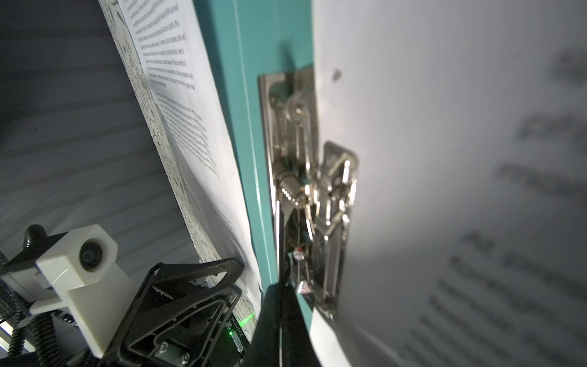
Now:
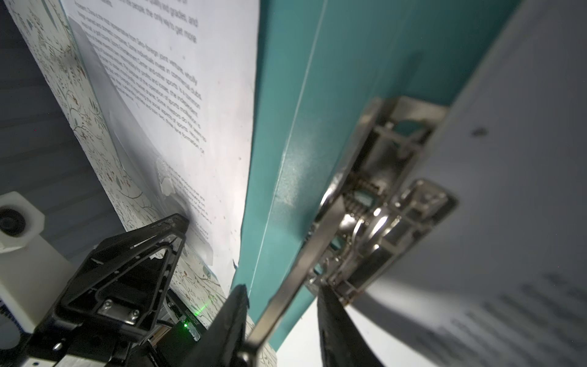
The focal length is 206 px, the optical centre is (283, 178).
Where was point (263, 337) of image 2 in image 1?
moved
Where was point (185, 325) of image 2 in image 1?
[230, 333]
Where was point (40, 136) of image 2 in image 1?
[129, 142]
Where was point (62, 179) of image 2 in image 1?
[143, 178]
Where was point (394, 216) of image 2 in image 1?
moved
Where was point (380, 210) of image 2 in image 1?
moved
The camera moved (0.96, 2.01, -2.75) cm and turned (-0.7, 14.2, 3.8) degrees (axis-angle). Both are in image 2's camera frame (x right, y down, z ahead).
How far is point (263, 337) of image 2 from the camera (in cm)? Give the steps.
Match in image 1: it moved, so can't triangulate
Estimated depth ≈ 8.6 cm
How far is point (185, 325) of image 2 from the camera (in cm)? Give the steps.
Match in image 1: (230, 333)
Lens distortion: small, but non-square pixels can throw off triangulation
Estimated depth ≈ 39.1 cm
